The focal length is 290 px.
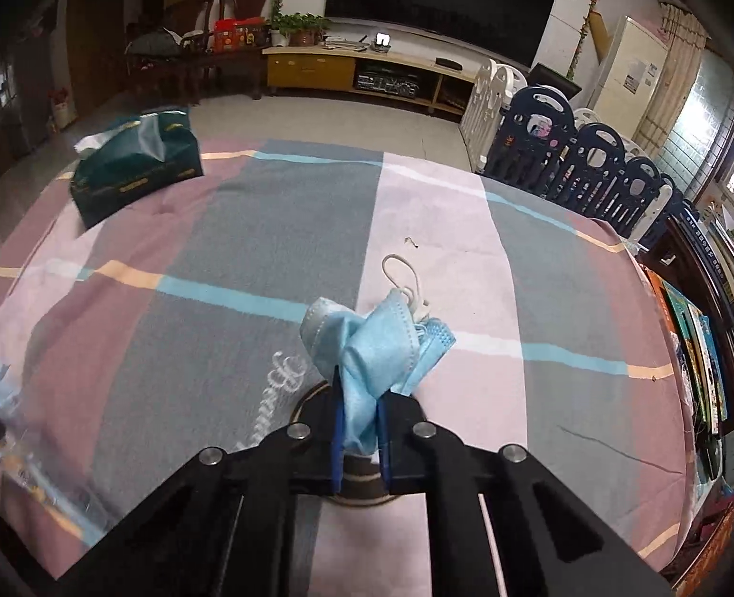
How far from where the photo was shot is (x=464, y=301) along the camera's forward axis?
20.9 cm

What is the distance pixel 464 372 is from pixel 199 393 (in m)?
0.162

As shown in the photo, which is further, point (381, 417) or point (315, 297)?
point (315, 297)

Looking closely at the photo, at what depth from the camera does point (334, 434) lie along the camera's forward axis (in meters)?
0.076

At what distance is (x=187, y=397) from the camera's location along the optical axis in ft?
0.455

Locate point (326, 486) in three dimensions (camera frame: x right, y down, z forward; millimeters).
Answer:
(-10, 46, 60)

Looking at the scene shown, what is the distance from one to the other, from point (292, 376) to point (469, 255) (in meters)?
0.173

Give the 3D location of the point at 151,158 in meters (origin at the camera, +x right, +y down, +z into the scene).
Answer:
(-0.208, -0.137, 0.202)

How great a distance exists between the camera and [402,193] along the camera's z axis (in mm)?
275

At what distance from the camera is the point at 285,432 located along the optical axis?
7.6cm

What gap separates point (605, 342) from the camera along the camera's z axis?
0.208 m

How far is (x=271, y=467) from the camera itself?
0.199 ft

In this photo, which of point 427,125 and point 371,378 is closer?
point 371,378

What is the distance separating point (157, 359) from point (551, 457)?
263 mm

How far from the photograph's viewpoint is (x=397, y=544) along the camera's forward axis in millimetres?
111

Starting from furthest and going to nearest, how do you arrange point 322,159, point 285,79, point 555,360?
point 285,79 > point 322,159 > point 555,360

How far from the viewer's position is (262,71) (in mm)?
1500

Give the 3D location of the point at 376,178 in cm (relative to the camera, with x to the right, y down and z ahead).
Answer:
(1.0, -12.4, 28.4)

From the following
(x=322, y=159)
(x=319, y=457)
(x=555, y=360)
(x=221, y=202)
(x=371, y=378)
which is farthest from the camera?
(x=322, y=159)

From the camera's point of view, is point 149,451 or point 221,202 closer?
point 149,451

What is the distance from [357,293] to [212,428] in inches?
4.98

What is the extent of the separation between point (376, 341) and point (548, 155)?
147.9cm

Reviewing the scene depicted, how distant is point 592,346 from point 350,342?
9.26 inches
